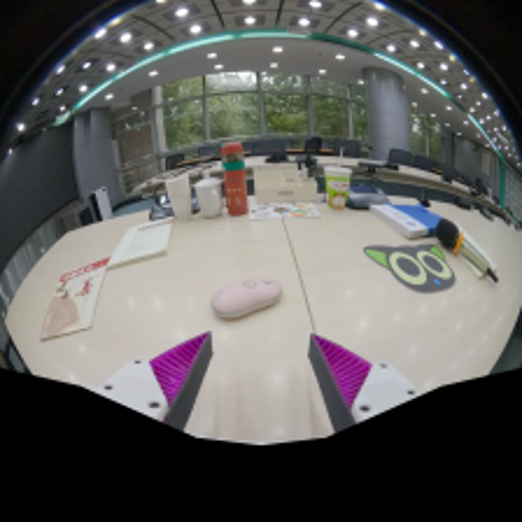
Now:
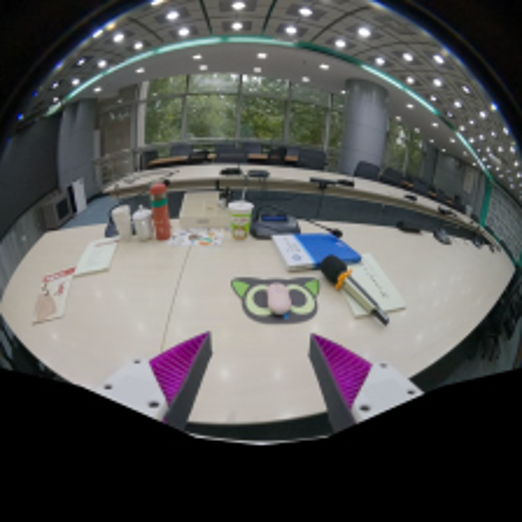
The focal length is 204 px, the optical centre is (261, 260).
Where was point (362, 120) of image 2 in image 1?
[385, 107]
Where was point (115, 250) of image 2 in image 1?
[171, 231]
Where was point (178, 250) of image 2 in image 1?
[268, 223]
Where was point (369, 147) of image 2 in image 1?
[396, 134]
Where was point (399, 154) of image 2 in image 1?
[418, 142]
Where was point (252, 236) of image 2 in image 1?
[349, 207]
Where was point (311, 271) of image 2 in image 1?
[426, 238]
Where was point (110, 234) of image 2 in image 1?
[157, 217]
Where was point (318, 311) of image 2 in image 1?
[455, 275]
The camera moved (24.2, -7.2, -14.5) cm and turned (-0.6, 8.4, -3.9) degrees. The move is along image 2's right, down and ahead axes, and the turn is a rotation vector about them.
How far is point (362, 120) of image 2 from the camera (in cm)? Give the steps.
Same point in image 1: (385, 107)
Lens distortion: too large to triangulate
Depth by eye ~ 299.3 cm
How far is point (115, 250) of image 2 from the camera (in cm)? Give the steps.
Same point in image 1: (171, 231)
Lens distortion: too large to triangulate
Depth by eye ~ 65.4 cm
